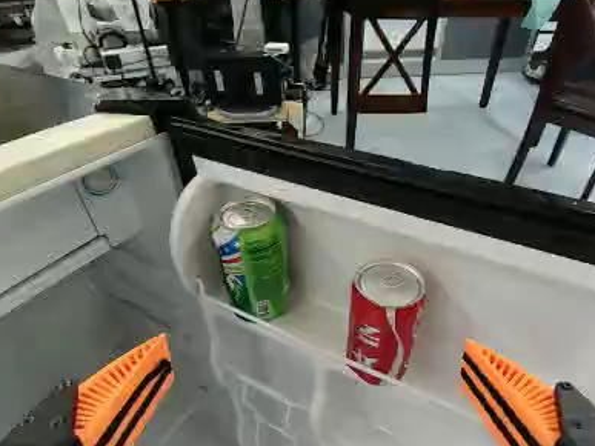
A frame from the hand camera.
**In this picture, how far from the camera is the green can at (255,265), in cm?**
That's 32.3 cm.

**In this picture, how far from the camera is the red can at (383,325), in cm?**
That's 27.1 cm.

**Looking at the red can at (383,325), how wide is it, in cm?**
Just about 5.1 cm.

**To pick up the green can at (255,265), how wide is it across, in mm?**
Around 60 mm across.

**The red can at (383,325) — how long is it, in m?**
About 0.094 m.

